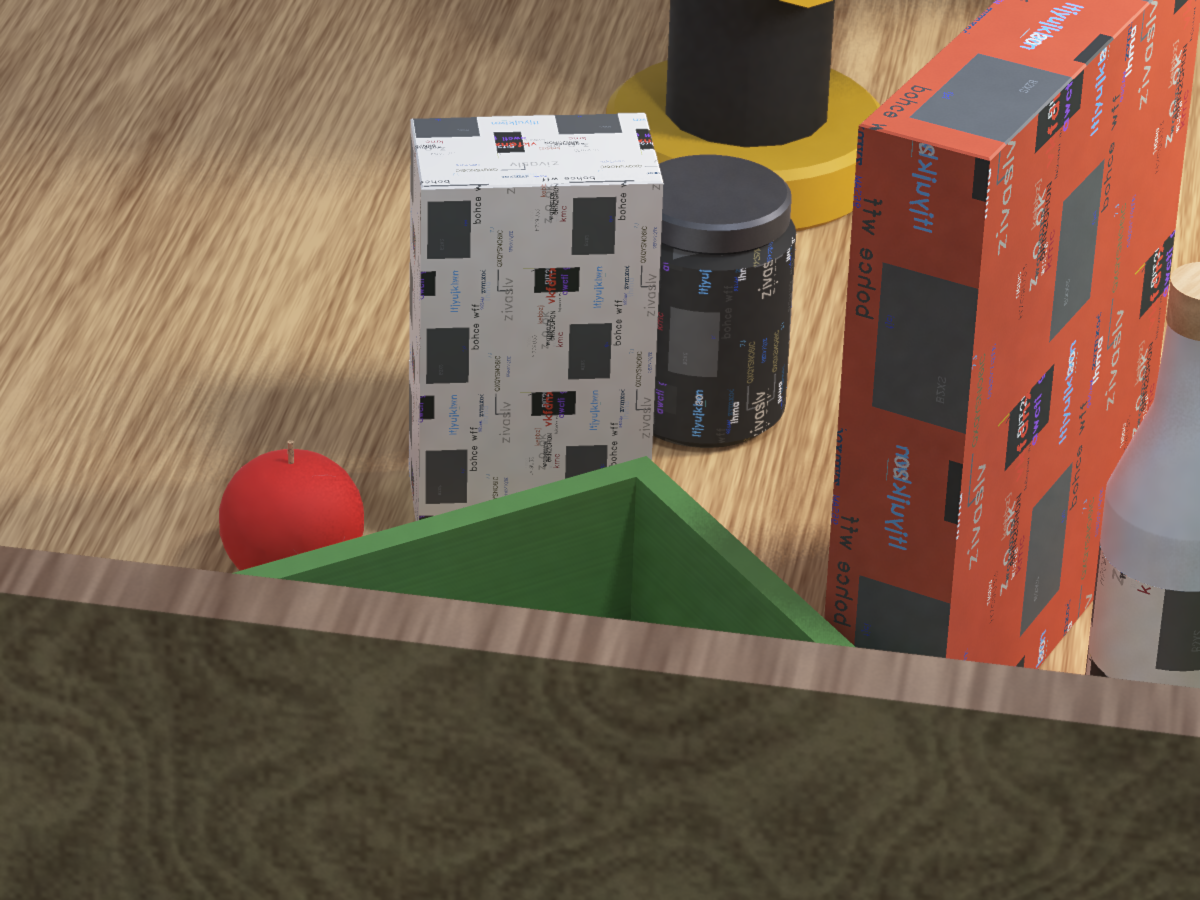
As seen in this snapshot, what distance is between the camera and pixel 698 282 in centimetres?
177.8

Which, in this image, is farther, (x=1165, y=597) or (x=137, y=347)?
(x=137, y=347)

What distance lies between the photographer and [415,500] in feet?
5.79

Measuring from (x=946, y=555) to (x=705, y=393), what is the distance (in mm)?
278

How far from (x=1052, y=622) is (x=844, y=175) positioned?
1.240 ft

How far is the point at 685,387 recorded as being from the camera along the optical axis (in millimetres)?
1807

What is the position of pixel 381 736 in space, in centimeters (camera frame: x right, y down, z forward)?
(-5.3, 7.0, 99.9)

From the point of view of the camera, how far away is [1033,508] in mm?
1621

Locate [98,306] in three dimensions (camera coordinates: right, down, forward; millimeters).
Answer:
(-235, -67, 1921)

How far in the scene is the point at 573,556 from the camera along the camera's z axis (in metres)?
1.67

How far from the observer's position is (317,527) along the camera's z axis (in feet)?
5.54

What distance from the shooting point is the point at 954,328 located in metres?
1.50

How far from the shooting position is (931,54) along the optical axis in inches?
85.62

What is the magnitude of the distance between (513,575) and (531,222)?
0.14m

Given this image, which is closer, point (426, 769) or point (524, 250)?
point (426, 769)

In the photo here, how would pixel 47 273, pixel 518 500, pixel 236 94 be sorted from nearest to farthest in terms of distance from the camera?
1. pixel 518 500
2. pixel 47 273
3. pixel 236 94

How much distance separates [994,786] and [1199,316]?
0.54m
